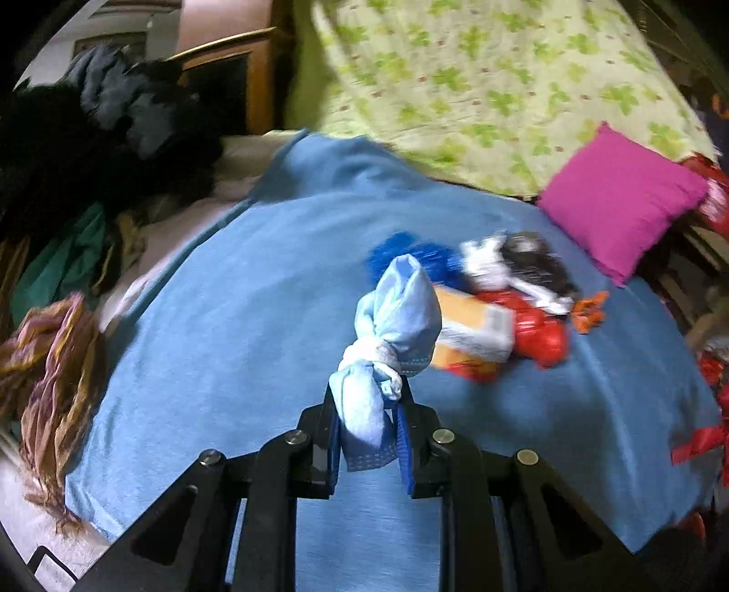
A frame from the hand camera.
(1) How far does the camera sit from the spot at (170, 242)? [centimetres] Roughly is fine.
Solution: 35 centimetres
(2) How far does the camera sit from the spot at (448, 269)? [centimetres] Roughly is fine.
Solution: 24 centimetres
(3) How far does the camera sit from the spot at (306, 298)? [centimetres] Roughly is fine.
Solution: 27 centimetres
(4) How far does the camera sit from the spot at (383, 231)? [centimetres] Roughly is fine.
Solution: 39 centimetres
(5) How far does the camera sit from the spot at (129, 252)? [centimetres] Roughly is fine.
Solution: 30 centimetres
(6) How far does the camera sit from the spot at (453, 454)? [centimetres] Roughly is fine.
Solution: 7 centimetres
